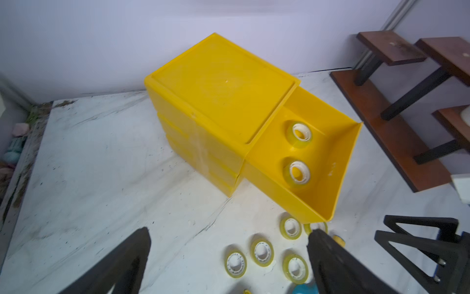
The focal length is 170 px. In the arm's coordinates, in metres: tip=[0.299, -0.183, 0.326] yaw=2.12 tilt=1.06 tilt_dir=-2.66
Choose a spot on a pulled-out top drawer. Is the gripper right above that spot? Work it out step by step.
Pulled-out top drawer: at (330, 153)
Where the gripper would land: (215, 256)
Offset right in the image ≈ 0.207 m
Offset up in the image ≈ 0.151 m
Image right, in the arm's axes = (cos(yaw), sin(yaw)) = (cos(2.12), sin(2.12)) = (-0.522, 0.853)
Image up, in the arm's axes = (-sin(yaw), cos(yaw)) = (-0.853, -0.522)
Move = offset right · image right + offset up · image up = 0.207 · (-0.522, 0.853) + 0.151 · (-0.853, -0.522) = (-0.237, 0.098) m
Target = tip + move = (0.299, -0.183) + (-0.237, 0.098) = (0.062, -0.085) m
Distance to move = √((-0.237)² + 0.098²) = 0.256 m
Lined up (within 0.02 m)? 0.256 ≥ 0.02, so no
